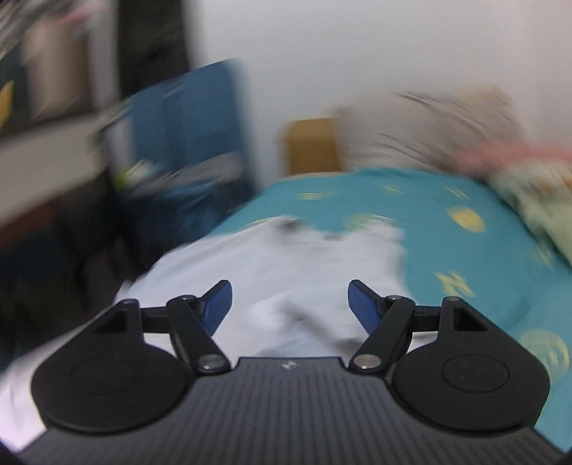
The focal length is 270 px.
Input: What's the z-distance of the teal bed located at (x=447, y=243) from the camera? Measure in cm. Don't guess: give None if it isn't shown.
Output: It's roughly 36.4 cm from the lens.
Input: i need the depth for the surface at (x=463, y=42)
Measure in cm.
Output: The surface at (x=463, y=42) sits about 67.6 cm away.
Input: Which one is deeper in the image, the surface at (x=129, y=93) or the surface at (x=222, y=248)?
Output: I'd go with the surface at (x=129, y=93).
